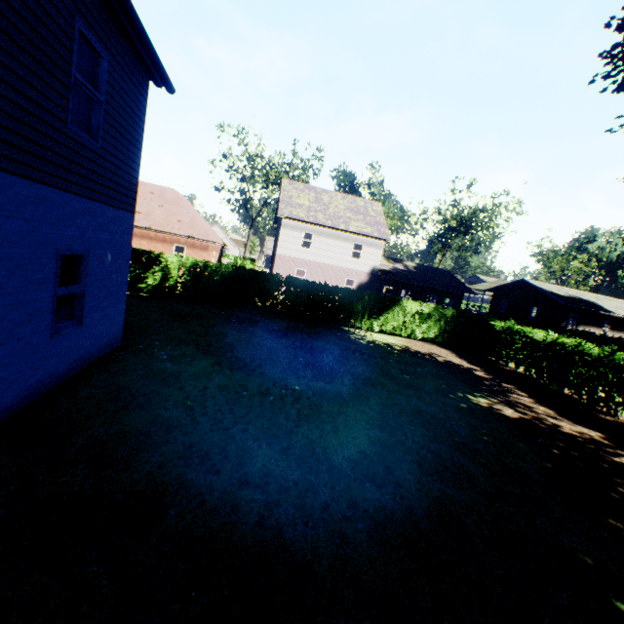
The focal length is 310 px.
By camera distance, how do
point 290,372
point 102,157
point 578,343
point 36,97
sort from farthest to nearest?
1. point 578,343
2. point 290,372
3. point 102,157
4. point 36,97

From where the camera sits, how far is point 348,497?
4.47m

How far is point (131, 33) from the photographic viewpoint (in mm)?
6008

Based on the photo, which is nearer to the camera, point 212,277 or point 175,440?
point 175,440

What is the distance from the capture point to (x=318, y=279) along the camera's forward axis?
3027 cm

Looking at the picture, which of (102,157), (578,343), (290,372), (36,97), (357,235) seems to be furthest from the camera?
(357,235)

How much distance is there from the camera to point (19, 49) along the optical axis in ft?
12.5

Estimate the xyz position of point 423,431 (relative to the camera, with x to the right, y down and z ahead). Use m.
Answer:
(2.51, 2.68, 7.00)

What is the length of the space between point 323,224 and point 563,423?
23.8 metres

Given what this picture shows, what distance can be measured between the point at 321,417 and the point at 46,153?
21.3ft

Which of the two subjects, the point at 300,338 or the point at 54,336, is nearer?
the point at 54,336

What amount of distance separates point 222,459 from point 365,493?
86.3 inches

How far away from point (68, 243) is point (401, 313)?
15684 mm

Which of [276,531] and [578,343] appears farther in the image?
[578,343]

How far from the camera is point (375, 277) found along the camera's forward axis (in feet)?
102

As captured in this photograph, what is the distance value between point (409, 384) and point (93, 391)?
847 centimetres

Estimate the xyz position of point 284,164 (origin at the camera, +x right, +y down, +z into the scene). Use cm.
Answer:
(-369, -1960, 4141)

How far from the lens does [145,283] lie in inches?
611

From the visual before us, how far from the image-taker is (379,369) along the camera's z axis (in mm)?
11156

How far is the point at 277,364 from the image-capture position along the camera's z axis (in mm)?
9500

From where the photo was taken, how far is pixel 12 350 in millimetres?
4547

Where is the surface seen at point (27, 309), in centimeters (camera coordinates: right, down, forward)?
(-430, -4, 472)

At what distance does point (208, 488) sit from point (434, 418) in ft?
19.0
